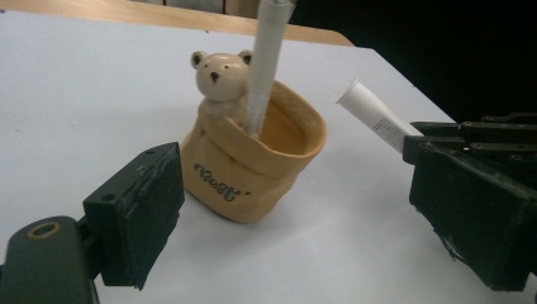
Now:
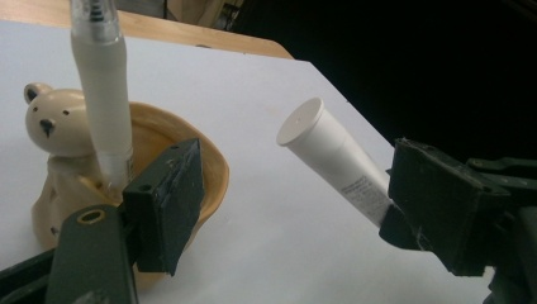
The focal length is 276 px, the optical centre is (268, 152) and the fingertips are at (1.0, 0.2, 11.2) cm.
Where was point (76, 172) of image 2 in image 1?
[225, 113]
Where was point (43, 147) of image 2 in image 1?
[205, 93]
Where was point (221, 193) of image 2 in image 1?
[320, 142]
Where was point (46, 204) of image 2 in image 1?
[193, 144]
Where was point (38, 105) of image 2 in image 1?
[207, 63]
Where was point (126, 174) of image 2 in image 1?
[264, 113]
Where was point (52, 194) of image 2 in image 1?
[201, 133]
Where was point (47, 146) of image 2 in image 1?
[211, 91]
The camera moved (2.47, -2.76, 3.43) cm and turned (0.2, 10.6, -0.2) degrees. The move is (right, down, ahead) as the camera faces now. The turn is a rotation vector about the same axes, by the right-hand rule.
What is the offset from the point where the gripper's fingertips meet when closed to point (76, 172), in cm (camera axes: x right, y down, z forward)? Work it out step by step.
Match in image 1: (225, 113)
Lens distortion: small
With the camera's turn undone = (225, 113) rotated by (-0.2, -10.6, 0.2) degrees = (171, 112)
Disparity in x = 171 − 76 = 95 px
Pixels from centre = 171 − 268 = -97 px
Depth = (focal length × move right − pixels from centre × move ahead) / disparity = (276 × 2.47 − (-97) × 3.43) / 95 = (681.72 − (-332.71)) / 95 = 1014.43 / 95 = 10.7 cm
Right of the camera = (x − centre x) × depth / focal length = (76 − 268) × 10.7 / 276 = -7.4 cm
Down from the camera = (y − centre y) × depth / focal length = (172 − 152) × 10.7 / 276 = 0.8 cm
Offset = (right, down, depth) − fingertips = (-7.4, 0.8, 10.7) − (1.0, 0.2, 11.2) = (-8.4, 0.6, -0.5) cm
If I closed now, would that point be between the fingertips? no
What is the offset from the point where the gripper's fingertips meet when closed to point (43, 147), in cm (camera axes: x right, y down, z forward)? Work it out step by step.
Match in image 1: (205, 93)
Lens distortion: small
With the camera's turn undone = (205, 93) rotated by (-0.2, -10.6, 0.2) degrees = (149, 90)
Disparity in x = 149 − 43 = 106 px
Pixels from centre = 149 − 268 = -119 px
Depth = (focal length × move right − pixels from centre × move ahead) / disparity = (276 × 2.47 − (-119) × 3.43) / 106 = (681.72 − (-408.17)) / 106 = 1089.89 / 106 = 10.3 cm
Right of the camera = (x − centre x) × depth / focal length = (43 − 268) × 10.3 / 276 = -8.4 cm
Down from the camera = (y − centre y) × depth / focal length = (147 − 152) × 10.3 / 276 = -0.2 cm
Offset = (right, down, depth) − fingertips = (-8.4, -0.2, 10.3) − (1.0, 0.2, 11.2) = (-9.4, -0.4, -0.9) cm
If I closed now, would that point be between the fingertips? no
